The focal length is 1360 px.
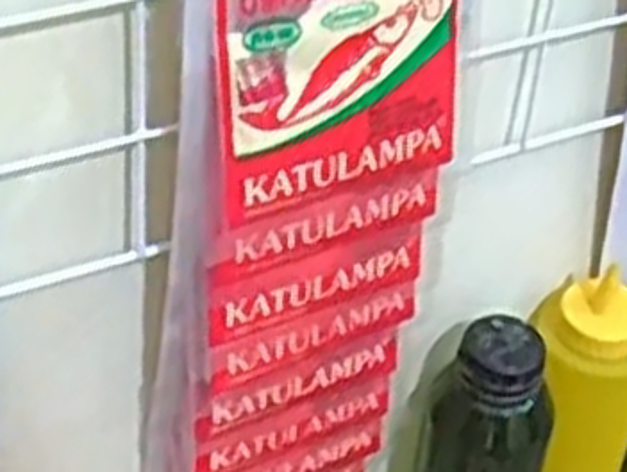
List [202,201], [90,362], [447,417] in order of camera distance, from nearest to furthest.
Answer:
[202,201] → [90,362] → [447,417]

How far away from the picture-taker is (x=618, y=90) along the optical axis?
1.981ft

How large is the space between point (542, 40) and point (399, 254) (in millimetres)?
108

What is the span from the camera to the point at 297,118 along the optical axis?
48.7 cm

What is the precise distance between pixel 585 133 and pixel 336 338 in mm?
147

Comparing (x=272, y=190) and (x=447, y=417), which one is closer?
(x=272, y=190)

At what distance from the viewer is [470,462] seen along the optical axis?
27.19 inches

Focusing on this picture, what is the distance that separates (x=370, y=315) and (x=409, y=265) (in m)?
0.030

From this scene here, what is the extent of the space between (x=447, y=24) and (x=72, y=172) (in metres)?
0.148

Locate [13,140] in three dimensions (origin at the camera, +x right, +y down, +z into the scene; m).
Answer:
(-0.102, -0.033, 0.468)

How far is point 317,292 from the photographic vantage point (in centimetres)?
55.1

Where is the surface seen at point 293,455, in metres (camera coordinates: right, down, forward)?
(-0.009, 0.100, 0.637)

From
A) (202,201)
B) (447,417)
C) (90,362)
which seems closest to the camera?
(202,201)

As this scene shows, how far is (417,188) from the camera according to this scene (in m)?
0.542

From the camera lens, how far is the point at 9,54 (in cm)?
45.0

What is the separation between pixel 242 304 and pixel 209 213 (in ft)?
0.170

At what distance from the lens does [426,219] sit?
1.843 ft

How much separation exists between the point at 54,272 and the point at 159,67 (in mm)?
98

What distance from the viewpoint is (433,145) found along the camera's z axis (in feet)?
1.729

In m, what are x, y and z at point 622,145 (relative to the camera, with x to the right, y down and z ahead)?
(0.145, -0.042, 0.631)

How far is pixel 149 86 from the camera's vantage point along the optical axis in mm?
481

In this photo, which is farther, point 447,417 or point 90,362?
point 447,417

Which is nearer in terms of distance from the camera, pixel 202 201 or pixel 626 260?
pixel 202 201
